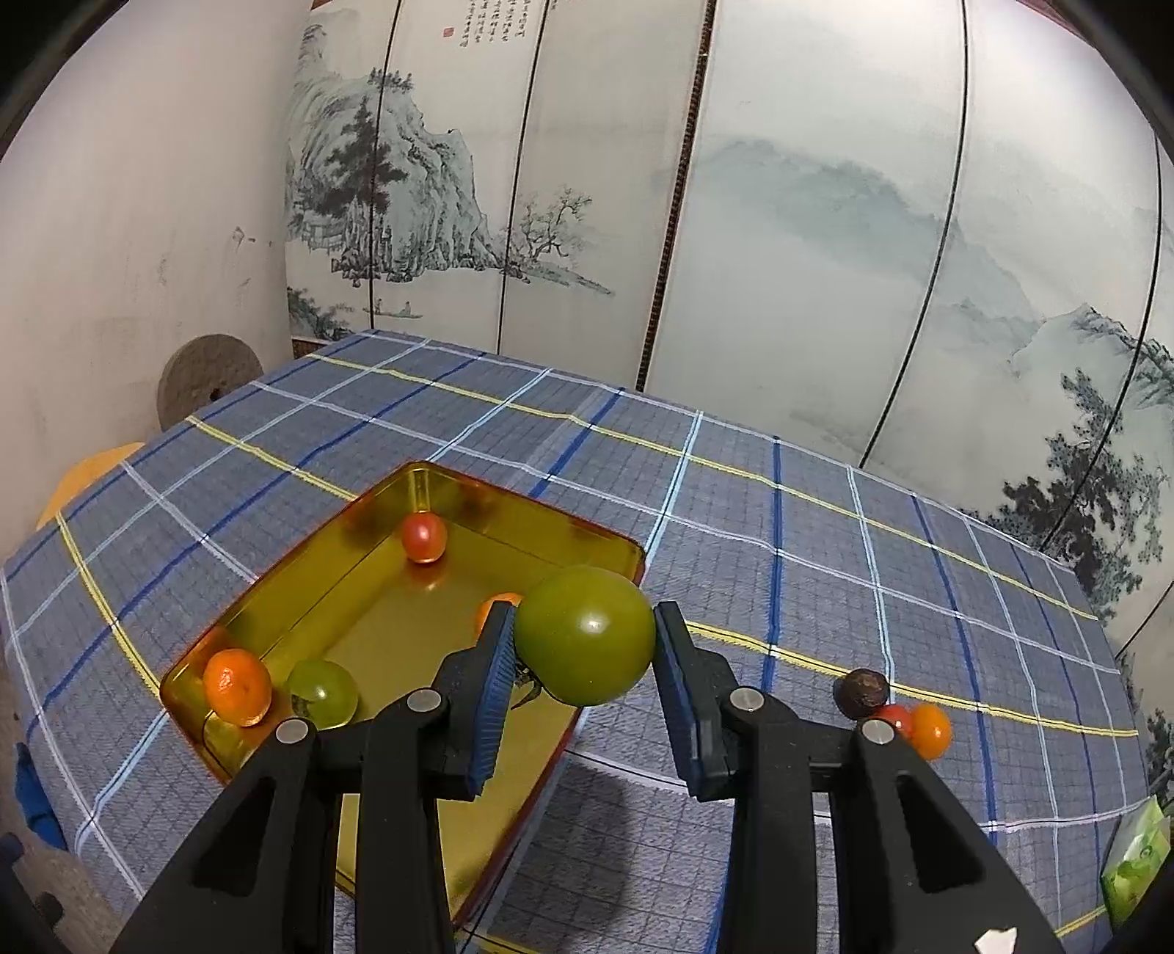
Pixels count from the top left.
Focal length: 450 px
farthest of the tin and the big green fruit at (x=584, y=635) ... tin
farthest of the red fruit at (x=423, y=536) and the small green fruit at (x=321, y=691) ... red fruit
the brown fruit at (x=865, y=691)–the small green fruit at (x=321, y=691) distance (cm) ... 30.8
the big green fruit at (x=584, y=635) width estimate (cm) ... 3.3
